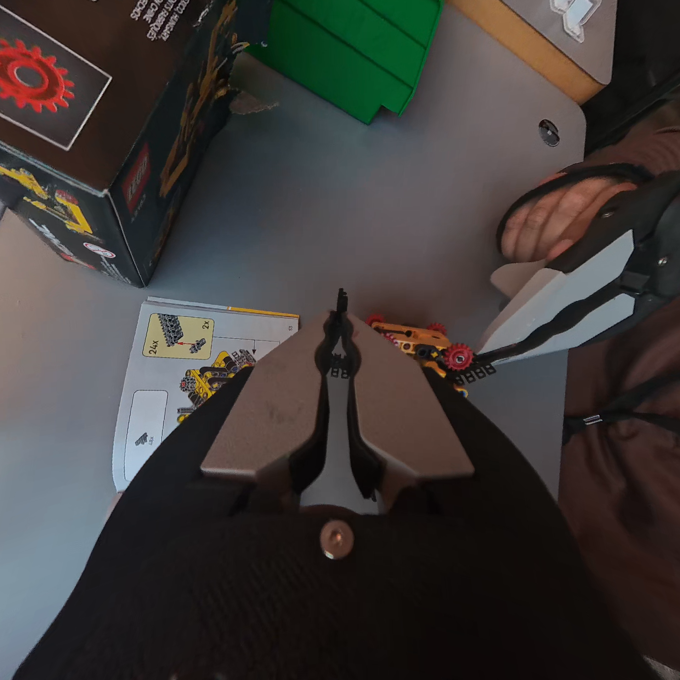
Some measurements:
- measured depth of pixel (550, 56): 340 mm
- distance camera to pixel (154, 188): 123 mm
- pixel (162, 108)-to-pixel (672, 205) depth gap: 56 mm
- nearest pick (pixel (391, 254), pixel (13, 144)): pixel (13, 144)
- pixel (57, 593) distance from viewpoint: 154 mm
